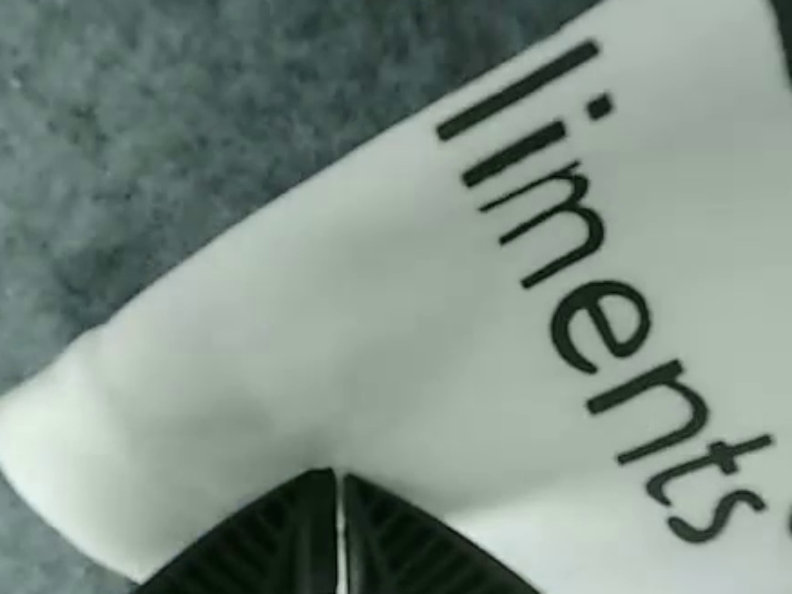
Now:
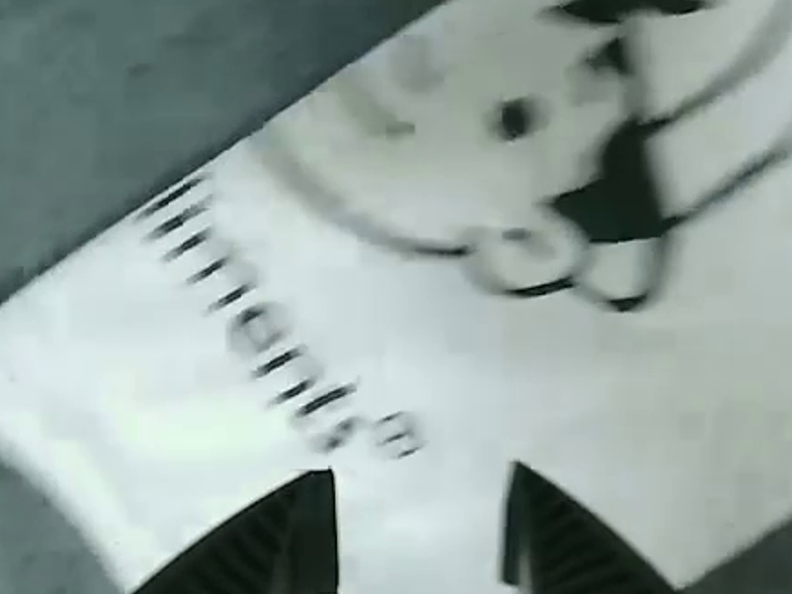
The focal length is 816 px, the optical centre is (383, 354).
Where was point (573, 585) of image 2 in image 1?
on the gripper
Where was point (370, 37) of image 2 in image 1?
out of view
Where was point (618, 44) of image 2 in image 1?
out of view
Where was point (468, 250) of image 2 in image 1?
out of view
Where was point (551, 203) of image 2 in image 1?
out of view
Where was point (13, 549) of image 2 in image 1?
out of view
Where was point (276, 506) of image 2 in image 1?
on the gripper
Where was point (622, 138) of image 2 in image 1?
out of view
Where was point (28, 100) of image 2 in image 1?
out of view
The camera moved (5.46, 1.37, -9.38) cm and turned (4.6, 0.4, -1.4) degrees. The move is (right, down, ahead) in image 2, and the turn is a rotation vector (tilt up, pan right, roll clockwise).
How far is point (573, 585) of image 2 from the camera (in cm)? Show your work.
In image 1: it moves with the camera, so can't triangulate
Depth by eye ≈ 10.3 cm
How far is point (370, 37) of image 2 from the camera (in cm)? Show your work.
In image 1: out of view, so can't triangulate
Depth by eye ≈ 19.2 cm
